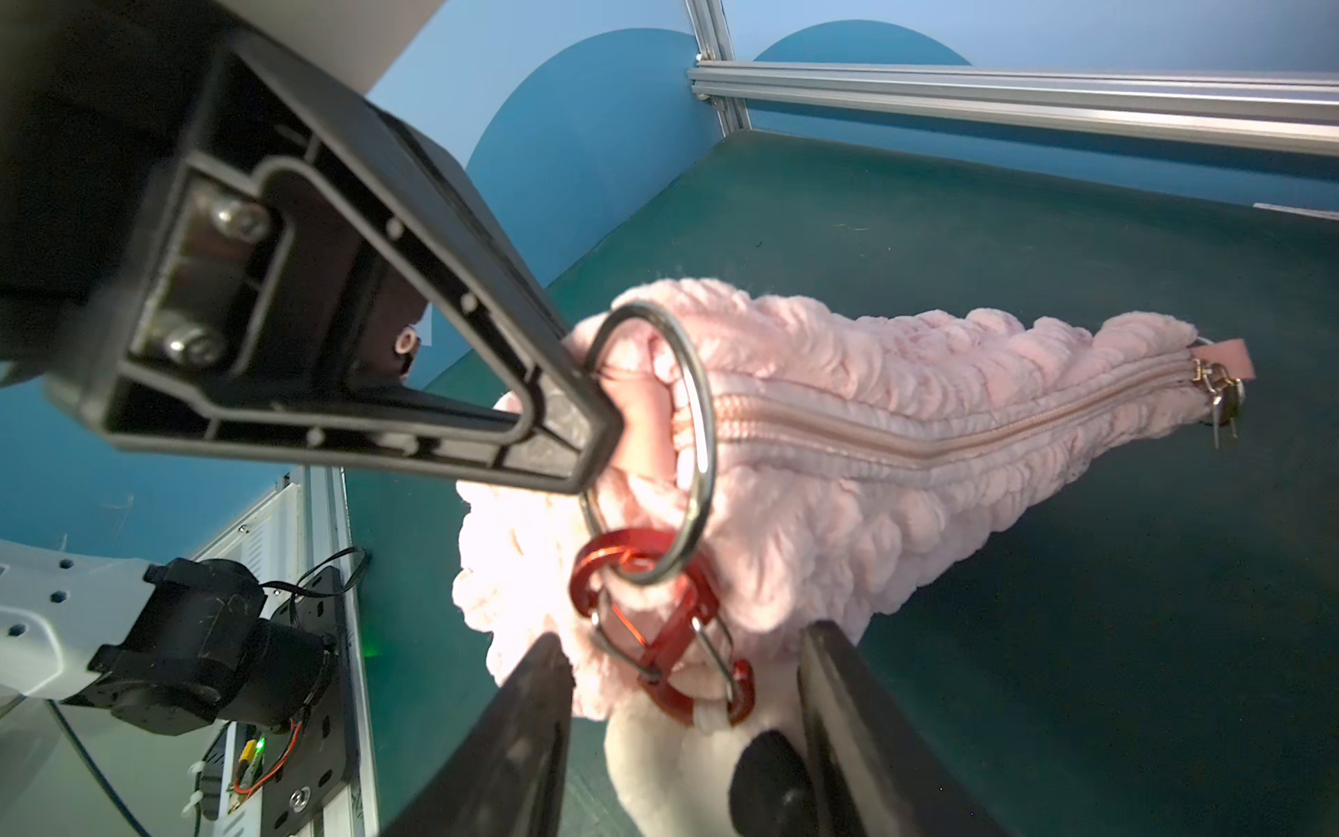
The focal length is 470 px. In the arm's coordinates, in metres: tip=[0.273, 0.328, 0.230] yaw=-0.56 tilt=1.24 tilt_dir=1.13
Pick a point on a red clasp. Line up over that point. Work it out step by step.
Red clasp: at (630, 547)
Where the gripper would land: (670, 667)
Error right in the image: about 0.001 m
Error up in the image: about 0.012 m
Image right, in the arm's axes = (cos(yaw), sin(yaw)) = (cos(-0.56), sin(-0.56)) = (0.847, -0.531)
Image up, in the arm's axes = (-sin(yaw), cos(yaw)) = (0.531, 0.847)
Move = error right * image right + error up * image up = 0.001 * (0.847, -0.531) + 0.012 * (0.531, 0.847) = (0.007, 0.010) m
Goal = tip + move = (0.273, 0.328) + (0.007, 0.010) = (0.280, 0.338) m
Distance to move = sqrt(0.007^2 + 0.010^2) = 0.012 m
Lined up already (within 0.02 m)? 0.012 < 0.02, so yes
